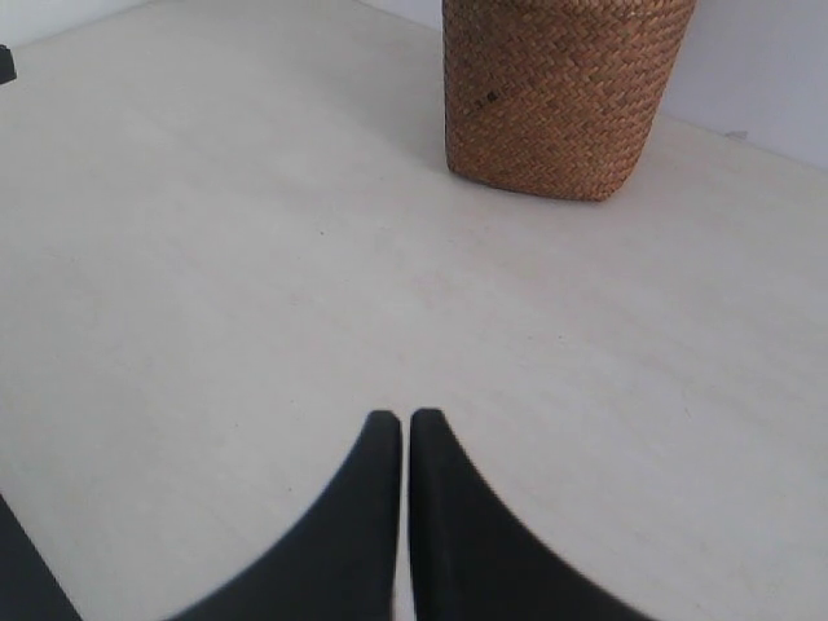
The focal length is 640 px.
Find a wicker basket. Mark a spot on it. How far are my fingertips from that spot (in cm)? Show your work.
Where the fingertips would meet: pixel (408, 453), depth ~ 12.0 cm
Wicker basket: pixel (556, 91), depth ~ 49.3 cm
Forward = object depth - fingertip depth = 49.3 - 12.0 = 37.3 cm
Right of the fingertips ~ 11.2 cm
Down from the fingertips ~ -18.0 cm
Straight-line distance = sqrt(forward**2 + right**2 + down**2) = sqrt(37.3**2 + 11.2**2 + (-18.0)**2) = 42.9 cm
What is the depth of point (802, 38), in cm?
54.0
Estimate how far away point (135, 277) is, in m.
0.517
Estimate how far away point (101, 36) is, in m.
0.845
